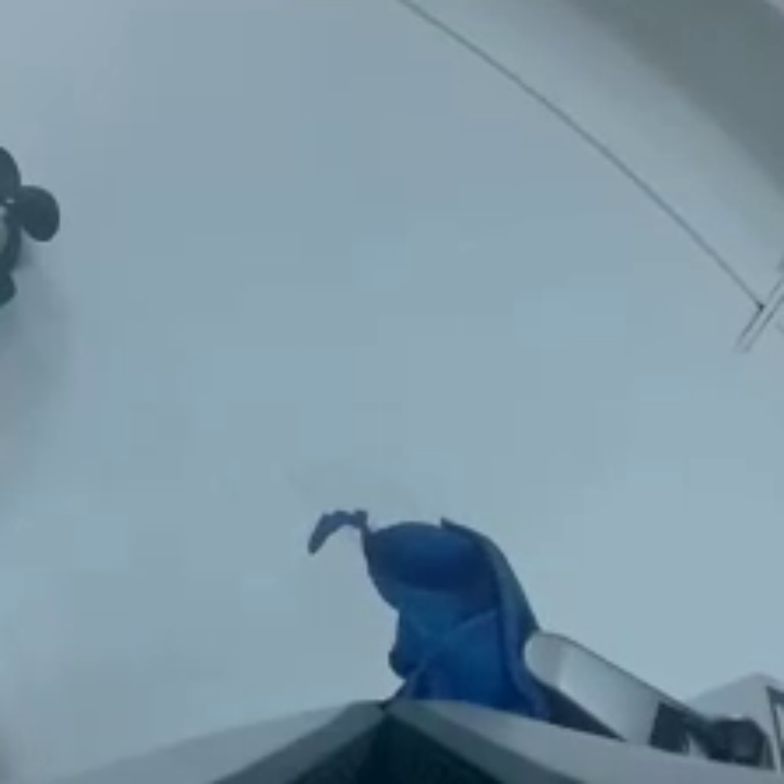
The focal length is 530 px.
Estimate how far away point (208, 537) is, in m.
0.973
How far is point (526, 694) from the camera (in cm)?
17.5
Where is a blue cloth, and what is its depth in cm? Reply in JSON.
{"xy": [449, 586], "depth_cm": 20.1}
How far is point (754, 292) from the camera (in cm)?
111.3
